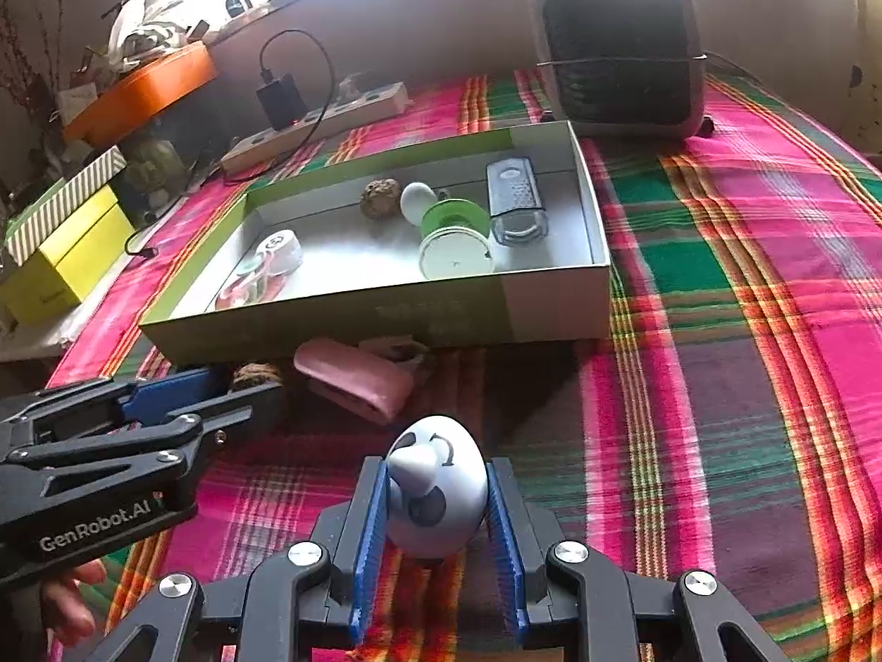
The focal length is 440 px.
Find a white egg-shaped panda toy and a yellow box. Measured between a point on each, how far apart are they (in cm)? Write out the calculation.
White egg-shaped panda toy: pixel (436, 466), depth ≈ 11.4 cm
Yellow box: pixel (72, 259), depth ≈ 39.5 cm
Offset in the image plane ≈ 47.7 cm
Depth offset = 39.5 − 11.4 = 28.1 cm
Total distance = √(offset in the image plane² + depth offset²) = √(47.7² + 28.1²) = 55.4 cm
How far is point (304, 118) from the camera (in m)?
0.466
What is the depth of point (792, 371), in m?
0.122
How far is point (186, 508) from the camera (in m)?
0.098
